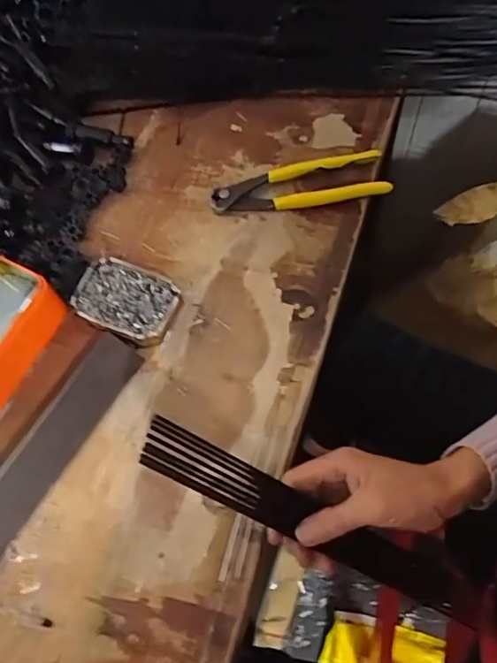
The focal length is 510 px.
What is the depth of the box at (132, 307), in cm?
43.9
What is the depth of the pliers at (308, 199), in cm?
48.2
